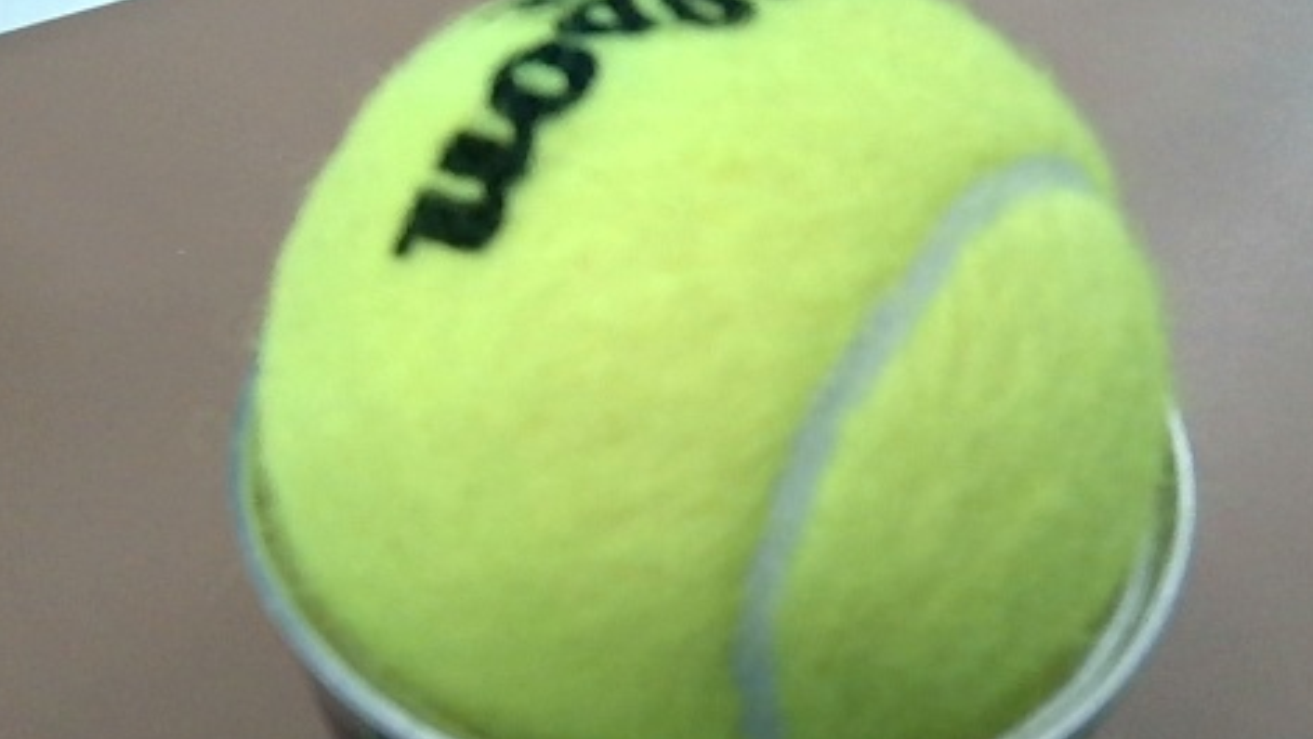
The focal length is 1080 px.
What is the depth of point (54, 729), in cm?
26.8
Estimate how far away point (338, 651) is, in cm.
6.8
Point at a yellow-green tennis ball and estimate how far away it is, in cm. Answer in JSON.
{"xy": [712, 391], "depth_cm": 6.2}
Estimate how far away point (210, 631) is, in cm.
29.2
